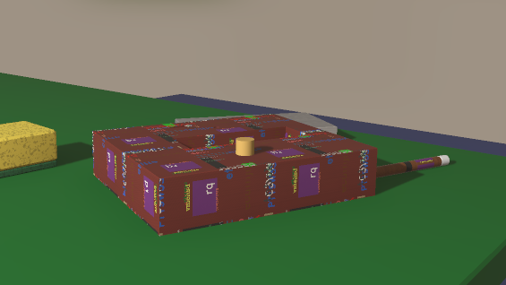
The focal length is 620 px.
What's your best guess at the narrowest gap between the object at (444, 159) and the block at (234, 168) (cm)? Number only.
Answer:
1.1
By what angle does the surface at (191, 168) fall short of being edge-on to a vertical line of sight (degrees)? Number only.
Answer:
90
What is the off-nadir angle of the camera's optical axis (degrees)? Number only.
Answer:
76
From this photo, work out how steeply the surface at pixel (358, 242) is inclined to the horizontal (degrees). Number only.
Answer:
0
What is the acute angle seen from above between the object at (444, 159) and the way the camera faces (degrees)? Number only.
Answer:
58
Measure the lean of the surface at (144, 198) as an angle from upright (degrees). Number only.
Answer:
0
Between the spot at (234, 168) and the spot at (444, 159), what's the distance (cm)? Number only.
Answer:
25.1
